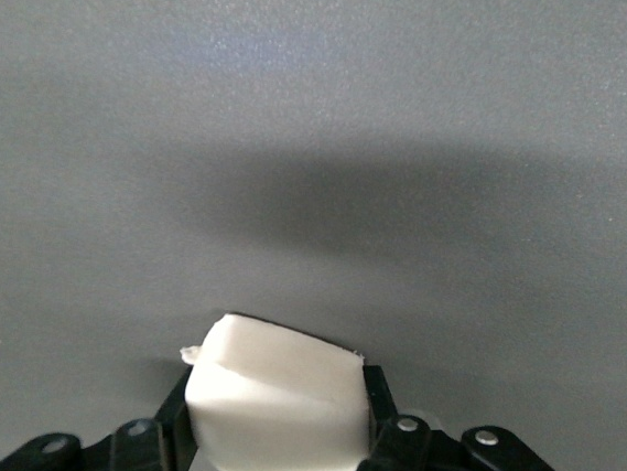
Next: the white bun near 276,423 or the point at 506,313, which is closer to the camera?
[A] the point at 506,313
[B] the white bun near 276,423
B
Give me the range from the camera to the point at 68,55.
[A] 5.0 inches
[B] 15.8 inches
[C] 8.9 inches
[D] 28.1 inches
A
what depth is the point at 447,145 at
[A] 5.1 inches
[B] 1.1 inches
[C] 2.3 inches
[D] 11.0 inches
A
